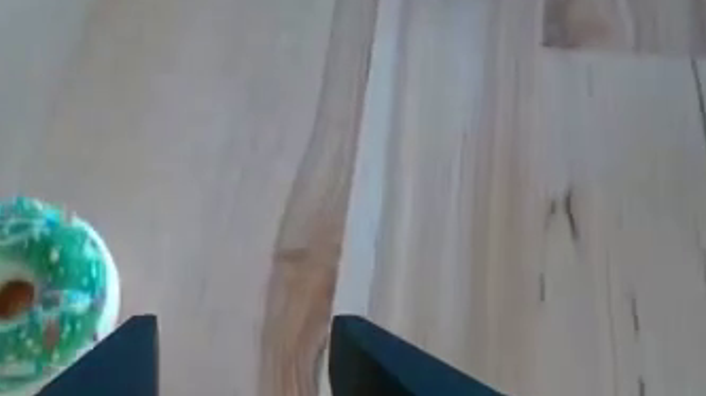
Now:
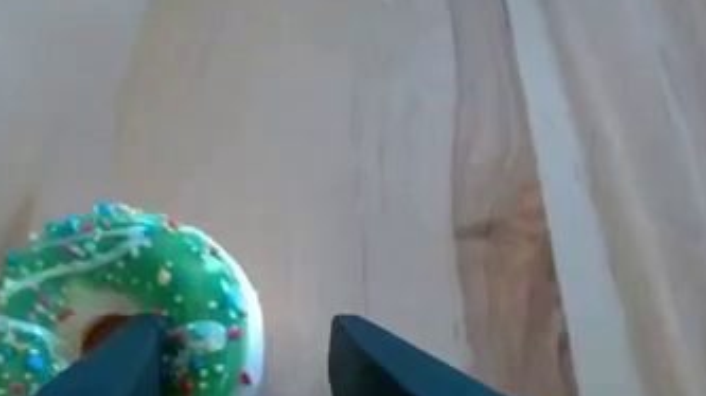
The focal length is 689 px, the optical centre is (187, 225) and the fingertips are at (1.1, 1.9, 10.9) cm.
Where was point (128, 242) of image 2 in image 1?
[33, 229]
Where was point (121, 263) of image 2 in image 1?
[26, 244]
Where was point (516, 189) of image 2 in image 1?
[327, 227]
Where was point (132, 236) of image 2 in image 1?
[37, 225]
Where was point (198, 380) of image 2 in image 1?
[61, 331]
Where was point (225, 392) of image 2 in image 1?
[78, 343]
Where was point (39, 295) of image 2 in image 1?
out of view
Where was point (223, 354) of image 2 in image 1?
[84, 317]
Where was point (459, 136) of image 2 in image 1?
[300, 175]
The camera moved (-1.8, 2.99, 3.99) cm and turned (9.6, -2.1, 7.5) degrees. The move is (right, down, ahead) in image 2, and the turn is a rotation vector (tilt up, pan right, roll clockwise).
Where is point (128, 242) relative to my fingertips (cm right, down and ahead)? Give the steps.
In image 1: (33, 229)
Lens distortion: small
Corrected for the turn = (33, 229) rotated by (-9.6, 2.1, -7.5) degrees = (66, 364)
Disparity in y = 364 - 242 = 122 px
Pixels from centre = 364 - 225 = 139 px
Depth = (focal length * move down - pixels from centre * move ahead) / disparity = (689 * 2.99 - 139 * 3.99) / 122 = (2060.11 - 554.61) / 122 = 1505.5 / 122 = 12.3 cm
Right of the camera = (x - centre x) * depth / focal length = (128 - 187) * 12.3 / 689 = -1.1 cm
Down from the camera = (y - centre y) * depth / focal length = (242 - 225) * 12.3 / 689 = 0.3 cm
From the fingertips = (right, down, depth) - fingertips = (-1.1, 0.3, 12.3) - (1.1, 1.9, 10.9) = (-2.2, -1.6, 1.4) cm
Is that point where the fingertips would close? no
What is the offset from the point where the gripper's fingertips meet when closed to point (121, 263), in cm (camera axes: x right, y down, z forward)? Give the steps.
In image 1: (26, 244)
Lens distortion: small
Corrected for the turn = (26, 244) rotated by (-9.6, 2.1, -7.5) degrees = (61, 380)
Disparity in y = 380 - 263 = 117 px
Pixels from centre = 380 - 225 = 155 px
Depth = (focal length * move down - pixels from centre * move ahead) / disparity = (689 * 2.99 - 155 * 3.99) / 117 = (2060.11 - 618.45) / 117 = 1441.66 / 117 = 12.3 cm
Right of the camera = (x - centre x) * depth / focal length = (121 - 187) * 12.3 / 689 = -1.2 cm
Down from the camera = (y - centre y) * depth / focal length = (263 - 225) * 12.3 / 689 = 0.7 cm
From the fingertips = (right, down, depth) - fingertips = (-1.2, 0.7, 12.3) - (1.1, 1.9, 10.9) = (-2.3, -1.2, 1.4) cm
Is that point where the fingertips would close? no
